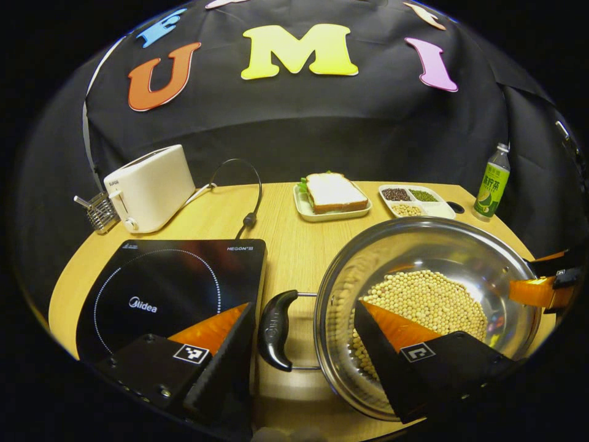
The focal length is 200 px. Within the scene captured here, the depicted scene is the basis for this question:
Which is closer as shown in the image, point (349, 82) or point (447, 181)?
point (349, 82)

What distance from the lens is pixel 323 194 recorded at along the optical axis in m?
0.35

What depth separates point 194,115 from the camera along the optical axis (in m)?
0.45

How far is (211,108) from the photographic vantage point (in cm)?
44.2

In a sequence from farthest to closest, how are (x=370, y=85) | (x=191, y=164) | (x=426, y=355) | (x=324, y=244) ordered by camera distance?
(x=191, y=164)
(x=370, y=85)
(x=324, y=244)
(x=426, y=355)

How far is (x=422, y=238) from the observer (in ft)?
0.67

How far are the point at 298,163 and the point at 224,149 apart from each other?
22.4cm

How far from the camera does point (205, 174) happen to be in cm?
55.9

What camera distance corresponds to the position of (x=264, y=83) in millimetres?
410

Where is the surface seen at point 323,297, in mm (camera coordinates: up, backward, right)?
(-66, -139, 21)

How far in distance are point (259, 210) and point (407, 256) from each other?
286 mm

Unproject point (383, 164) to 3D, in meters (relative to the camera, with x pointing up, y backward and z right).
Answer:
(0.199, -0.539, 0.272)

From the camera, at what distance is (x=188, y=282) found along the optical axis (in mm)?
182

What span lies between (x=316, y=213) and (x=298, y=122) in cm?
32.3

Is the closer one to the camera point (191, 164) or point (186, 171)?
point (186, 171)

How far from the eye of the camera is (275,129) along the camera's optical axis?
0.49m

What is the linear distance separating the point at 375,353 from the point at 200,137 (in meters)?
0.64

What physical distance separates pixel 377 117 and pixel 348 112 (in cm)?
8.7

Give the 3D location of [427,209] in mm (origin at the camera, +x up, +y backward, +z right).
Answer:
(26, -306, 249)

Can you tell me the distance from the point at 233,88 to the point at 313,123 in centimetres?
26.5

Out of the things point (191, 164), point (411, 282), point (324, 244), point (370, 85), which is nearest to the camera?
point (411, 282)

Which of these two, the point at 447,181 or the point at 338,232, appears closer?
the point at 338,232

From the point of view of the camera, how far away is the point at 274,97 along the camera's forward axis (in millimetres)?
436
